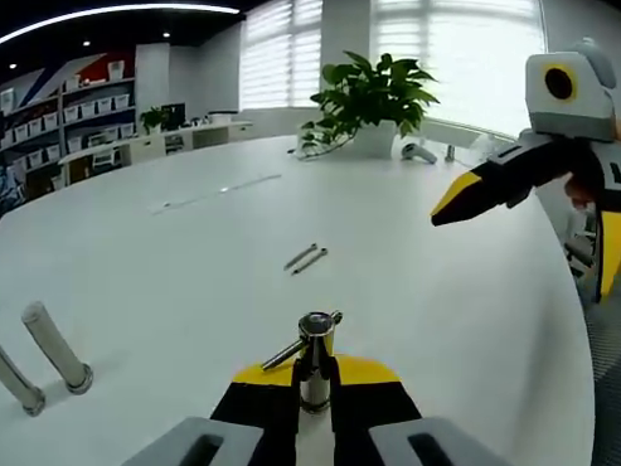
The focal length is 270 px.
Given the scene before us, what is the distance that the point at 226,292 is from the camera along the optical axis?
214mm

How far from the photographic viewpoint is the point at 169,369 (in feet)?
0.45

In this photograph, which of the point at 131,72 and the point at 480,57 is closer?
the point at 480,57

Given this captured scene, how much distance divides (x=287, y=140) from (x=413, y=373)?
1.11 meters

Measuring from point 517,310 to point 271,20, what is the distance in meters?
4.25

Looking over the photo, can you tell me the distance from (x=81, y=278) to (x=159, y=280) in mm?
107

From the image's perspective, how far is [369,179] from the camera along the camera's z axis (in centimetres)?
56.5

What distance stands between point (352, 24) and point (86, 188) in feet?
9.53

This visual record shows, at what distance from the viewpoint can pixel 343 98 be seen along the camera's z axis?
28.78 inches

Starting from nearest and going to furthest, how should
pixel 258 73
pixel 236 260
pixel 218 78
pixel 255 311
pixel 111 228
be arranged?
pixel 255 311
pixel 236 260
pixel 111 228
pixel 258 73
pixel 218 78

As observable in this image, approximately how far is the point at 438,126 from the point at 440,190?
1947 mm

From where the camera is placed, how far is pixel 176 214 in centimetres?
36.4

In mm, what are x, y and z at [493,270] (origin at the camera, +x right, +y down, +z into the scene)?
(207, 40, 250)

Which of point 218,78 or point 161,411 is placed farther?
point 218,78

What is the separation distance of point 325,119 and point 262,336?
736 millimetres

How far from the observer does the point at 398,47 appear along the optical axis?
6.712 feet

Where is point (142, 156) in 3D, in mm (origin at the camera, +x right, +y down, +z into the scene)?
(-1712, -795, 2276)

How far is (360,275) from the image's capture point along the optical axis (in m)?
0.24

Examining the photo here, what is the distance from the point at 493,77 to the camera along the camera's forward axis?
1.59 m

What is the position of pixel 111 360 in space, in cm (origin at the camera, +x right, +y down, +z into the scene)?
(-14.0, 8.8, 13.3)

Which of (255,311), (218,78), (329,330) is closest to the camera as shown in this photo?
(329,330)

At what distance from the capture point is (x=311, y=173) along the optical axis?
0.59 m

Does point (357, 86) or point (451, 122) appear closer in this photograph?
point (357, 86)
